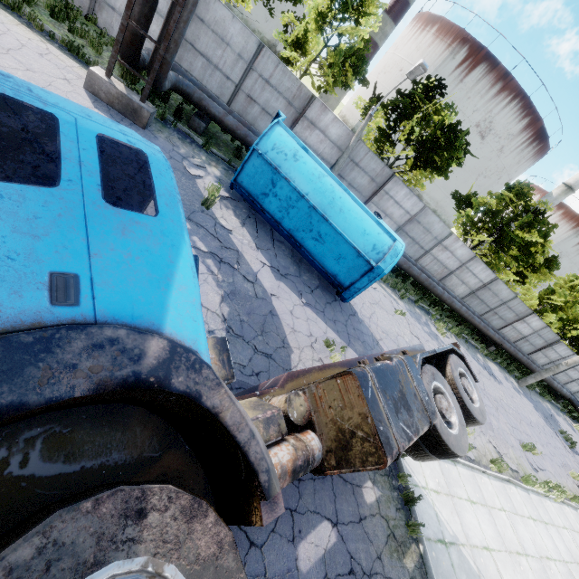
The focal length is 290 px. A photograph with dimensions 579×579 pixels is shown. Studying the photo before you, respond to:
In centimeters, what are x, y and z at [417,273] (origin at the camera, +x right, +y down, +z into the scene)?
(728, -90, 1645)

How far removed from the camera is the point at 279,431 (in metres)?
2.43

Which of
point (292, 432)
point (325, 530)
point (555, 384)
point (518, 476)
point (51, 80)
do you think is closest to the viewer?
point (292, 432)

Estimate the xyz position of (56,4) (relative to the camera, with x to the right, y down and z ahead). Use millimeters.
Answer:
(-7839, -9605, 9742)

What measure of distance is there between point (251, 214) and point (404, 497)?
9.00m

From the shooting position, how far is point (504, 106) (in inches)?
2653

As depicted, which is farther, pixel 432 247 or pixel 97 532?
pixel 432 247

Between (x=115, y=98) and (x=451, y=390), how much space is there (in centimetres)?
1130

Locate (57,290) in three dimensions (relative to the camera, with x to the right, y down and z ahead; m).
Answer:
(-1.09, 0.01, 1.36)

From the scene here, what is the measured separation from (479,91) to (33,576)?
92701mm

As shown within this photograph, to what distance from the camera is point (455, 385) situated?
496cm

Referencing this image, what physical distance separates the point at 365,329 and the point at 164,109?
11153 mm

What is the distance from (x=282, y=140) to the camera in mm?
8797

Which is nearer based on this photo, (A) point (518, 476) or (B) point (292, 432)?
(B) point (292, 432)

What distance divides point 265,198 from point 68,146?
782 cm

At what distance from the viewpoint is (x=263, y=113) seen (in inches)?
537

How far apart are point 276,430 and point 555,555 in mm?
13230

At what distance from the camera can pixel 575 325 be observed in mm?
28531

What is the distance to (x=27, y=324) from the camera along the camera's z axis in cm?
123

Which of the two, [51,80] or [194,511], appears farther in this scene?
[51,80]

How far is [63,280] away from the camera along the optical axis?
4.59 ft

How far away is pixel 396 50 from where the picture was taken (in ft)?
258

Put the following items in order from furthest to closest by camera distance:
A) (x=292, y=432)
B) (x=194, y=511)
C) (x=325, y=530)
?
(x=325, y=530) → (x=292, y=432) → (x=194, y=511)
